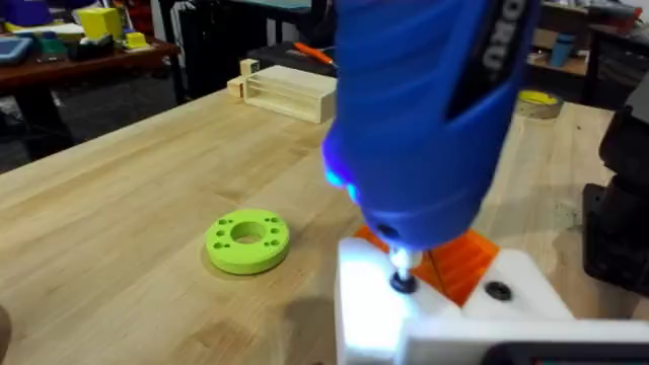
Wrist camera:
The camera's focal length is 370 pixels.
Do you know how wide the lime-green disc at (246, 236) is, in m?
0.084 metres
